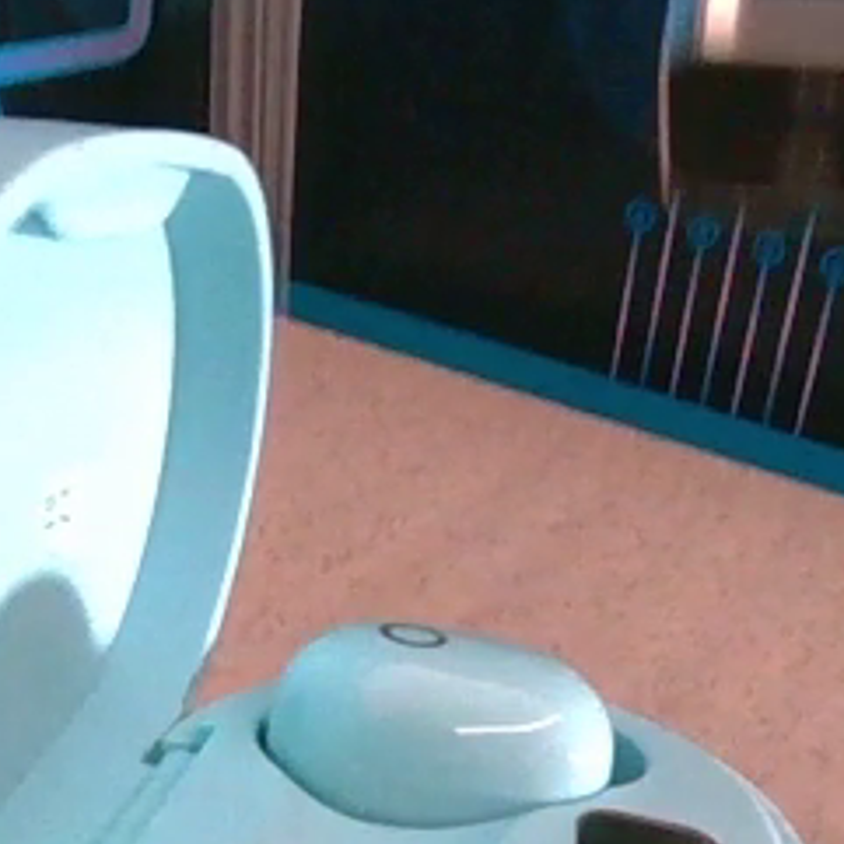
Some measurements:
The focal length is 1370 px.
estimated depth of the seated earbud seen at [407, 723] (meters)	0.073
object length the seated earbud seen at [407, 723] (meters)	0.020
